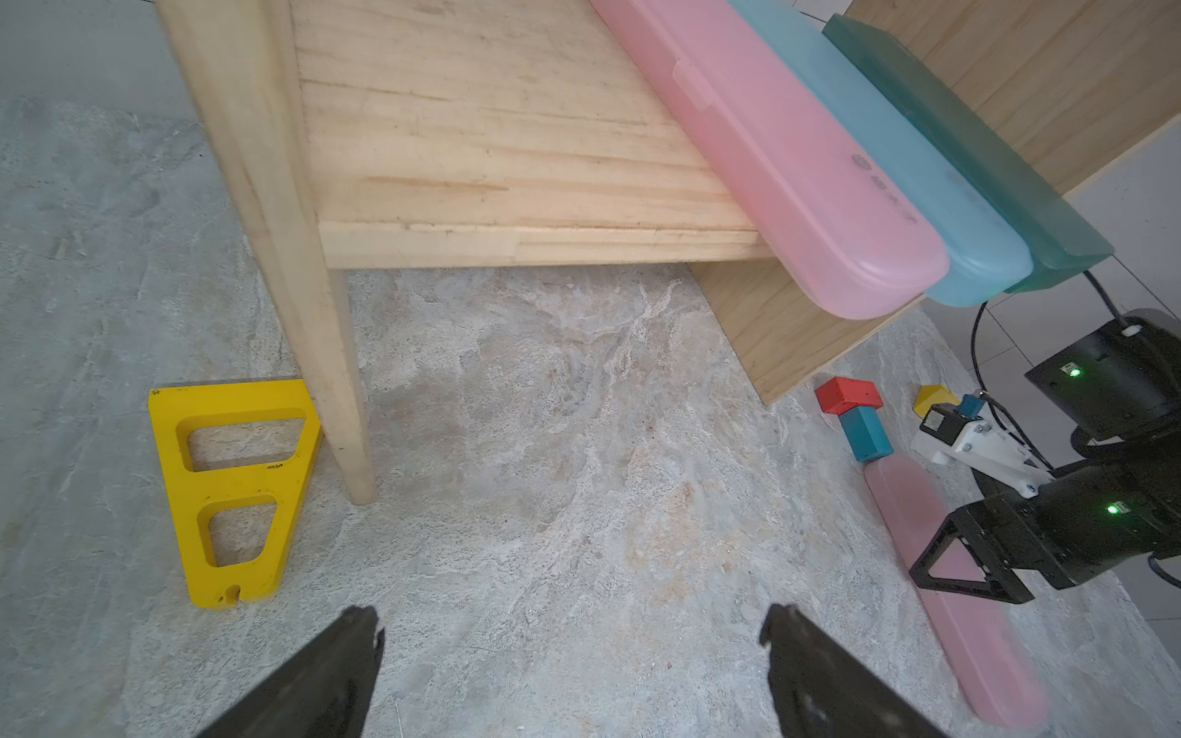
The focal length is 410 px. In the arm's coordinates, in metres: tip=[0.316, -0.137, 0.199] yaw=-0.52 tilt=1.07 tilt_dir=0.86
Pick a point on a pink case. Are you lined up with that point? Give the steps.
Pink case: pixel (863, 254)
Where the gripper would land if it went straight down: (470, 655)
Error right in the picture ≈ 0.094 m
Error up in the picture ≈ 0.107 m
Picture right, in the arm's axes = (cos(yaw), sin(yaw)) = (cos(-0.52), sin(-0.52)) = (0.868, -0.497)
Picture up, in the arm's axes = (-sin(yaw), cos(yaw)) = (0.497, 0.868)
Move = error right * picture right + error up * picture up = 0.094 * (0.868, -0.497) + 0.107 * (0.497, 0.868) = (0.135, 0.046) m
Goal = tip + move = (0.316, -0.137) + (0.135, 0.046) = (0.451, -0.091) m
Distance to move = sqrt(0.135^2 + 0.046^2) = 0.143 m
Lined up (within 0.02 m)? 0.143 >= 0.02, so no
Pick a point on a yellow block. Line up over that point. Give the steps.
Yellow block: pixel (182, 408)
Where the gripper would land if it went straight down: (470, 655)
Error right in the picture ≈ -0.189 m
Error up in the picture ≈ 0.118 m
Picture right, in the arm's axes = (cos(yaw), sin(yaw)) = (cos(-0.52), sin(-0.52)) = (0.868, -0.497)
Picture up, in the arm's axes = (-sin(yaw), cos(yaw)) = (0.497, 0.868)
Move = error right * picture right + error up * picture up = -0.189 * (0.868, -0.497) + 0.118 * (0.497, 0.868) = (-0.105, 0.196) m
Goal = tip + move = (0.316, -0.137) + (-0.105, 0.196) = (0.211, 0.059) m
Distance to move = sqrt((-0.105)^2 + 0.196^2) = 0.222 m
Already lined up (within 0.02 m)? 0.222 >= 0.02, so no
